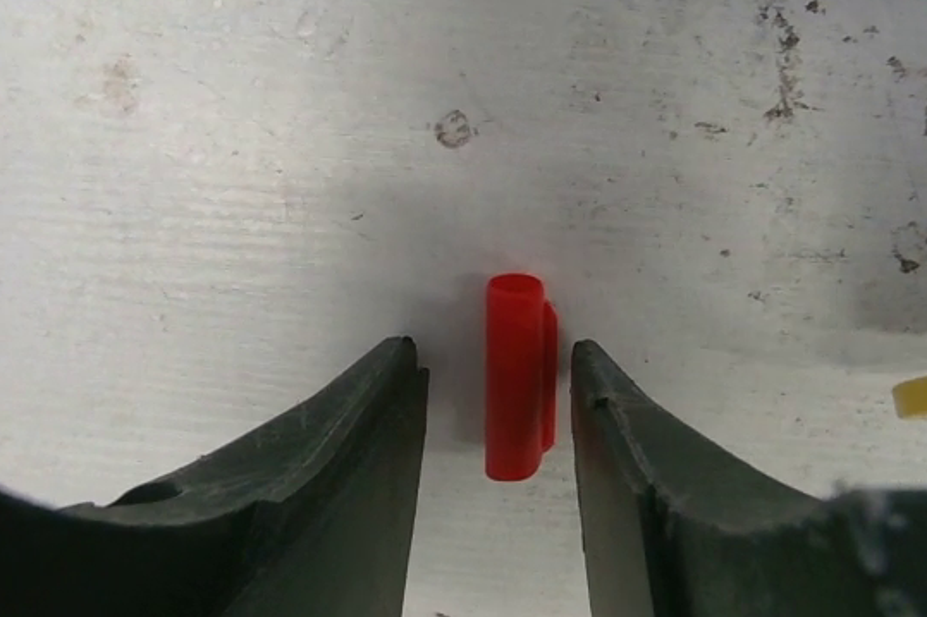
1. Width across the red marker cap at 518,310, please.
Just about 14 mm.
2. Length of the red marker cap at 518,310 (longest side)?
My estimate is 43 mm.
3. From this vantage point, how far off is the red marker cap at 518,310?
It's roughly 141 mm from the lens.
